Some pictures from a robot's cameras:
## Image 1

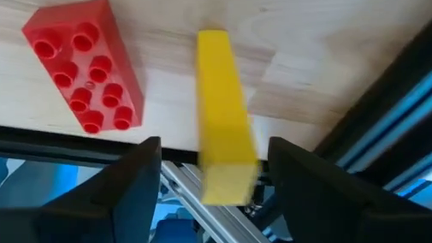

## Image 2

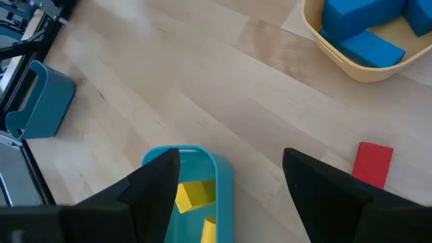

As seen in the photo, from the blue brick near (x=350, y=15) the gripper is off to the left.
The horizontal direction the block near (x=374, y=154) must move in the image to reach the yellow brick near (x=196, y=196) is left.
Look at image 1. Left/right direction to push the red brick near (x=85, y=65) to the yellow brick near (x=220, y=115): right.
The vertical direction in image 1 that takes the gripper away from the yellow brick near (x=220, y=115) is down.
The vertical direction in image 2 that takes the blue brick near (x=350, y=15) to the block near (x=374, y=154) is down.
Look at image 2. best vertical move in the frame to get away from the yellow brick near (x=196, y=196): up
